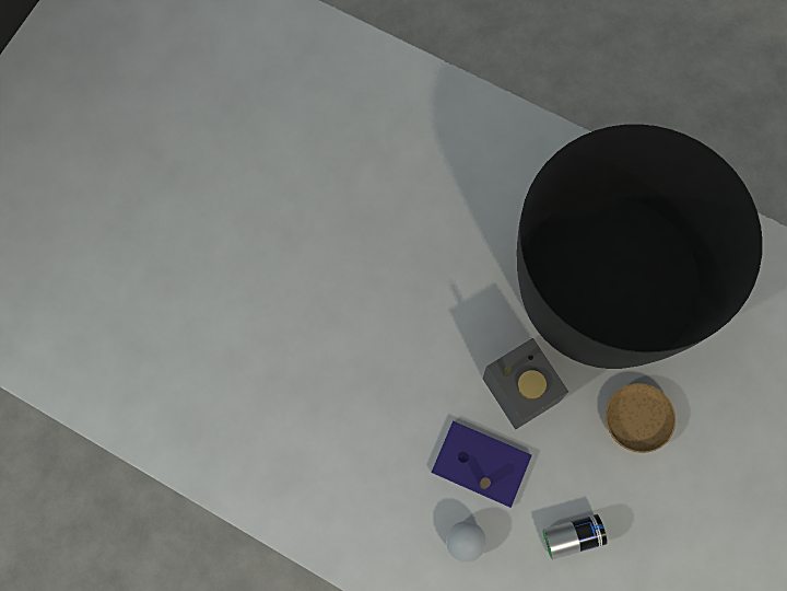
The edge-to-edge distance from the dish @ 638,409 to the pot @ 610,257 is 0.7 in.
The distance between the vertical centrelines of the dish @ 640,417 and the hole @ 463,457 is 7.9 in.
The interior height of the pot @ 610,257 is 6.6 in.
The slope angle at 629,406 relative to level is 0°.
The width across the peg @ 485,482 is 0.4 in.
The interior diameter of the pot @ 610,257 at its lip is 9.3 in.
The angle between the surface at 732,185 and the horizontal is 88°.
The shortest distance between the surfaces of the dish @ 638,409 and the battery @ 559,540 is 3.1 in.
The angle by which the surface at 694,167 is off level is 86°.
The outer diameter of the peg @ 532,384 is 1.2 in.
